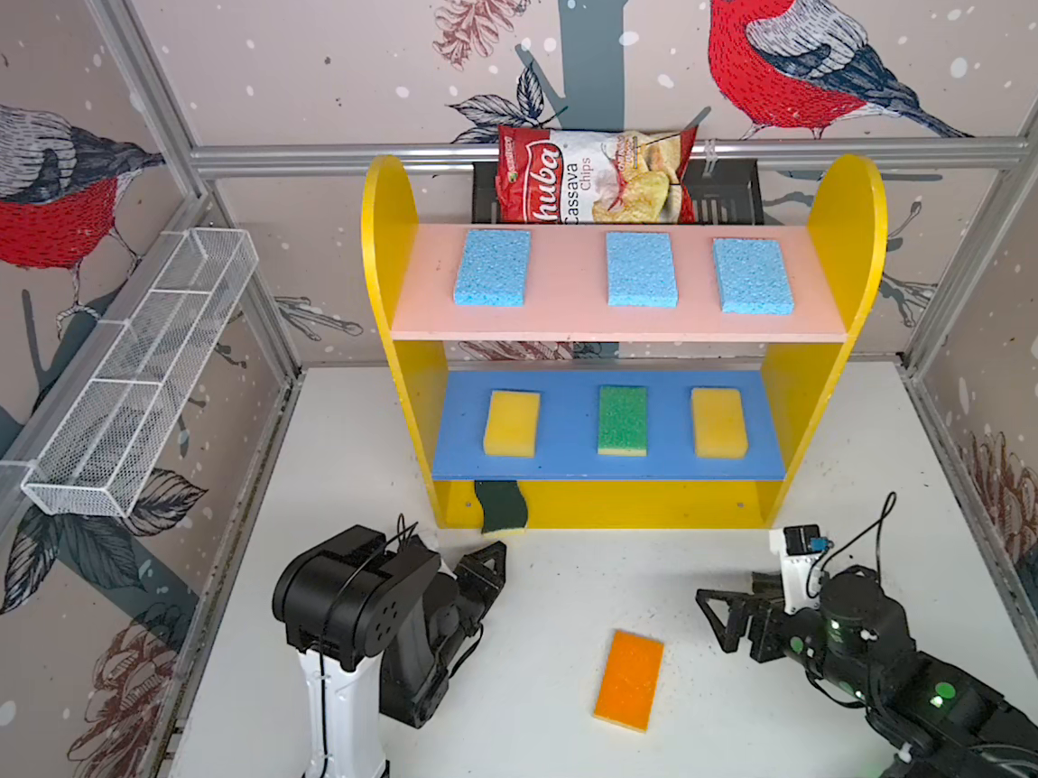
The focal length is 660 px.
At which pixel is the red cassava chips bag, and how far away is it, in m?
(544, 176), 0.886 m
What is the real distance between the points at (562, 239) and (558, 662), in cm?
55.1
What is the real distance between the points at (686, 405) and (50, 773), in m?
0.899
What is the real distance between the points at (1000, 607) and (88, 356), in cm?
122.4
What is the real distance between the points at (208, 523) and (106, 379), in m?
0.347
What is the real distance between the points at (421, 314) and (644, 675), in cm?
53.2
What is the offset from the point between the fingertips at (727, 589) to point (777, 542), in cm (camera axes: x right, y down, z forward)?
3.6, -7.2, -8.0
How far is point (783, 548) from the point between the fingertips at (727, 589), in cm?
11.5
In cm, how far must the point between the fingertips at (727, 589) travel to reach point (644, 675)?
16.5
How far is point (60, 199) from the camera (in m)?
0.745
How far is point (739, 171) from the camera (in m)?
0.945
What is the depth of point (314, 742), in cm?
60.7
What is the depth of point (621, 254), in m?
0.765
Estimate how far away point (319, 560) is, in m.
0.571
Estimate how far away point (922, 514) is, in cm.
104.5
